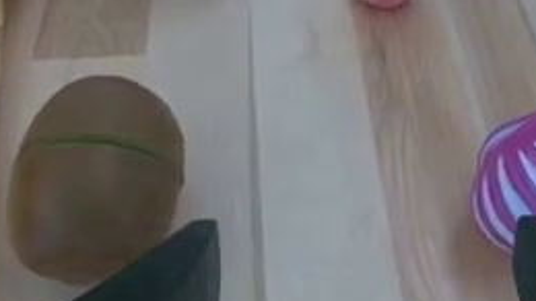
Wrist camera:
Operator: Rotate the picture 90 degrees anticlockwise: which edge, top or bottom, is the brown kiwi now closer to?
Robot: bottom
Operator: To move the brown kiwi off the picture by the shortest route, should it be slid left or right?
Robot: left
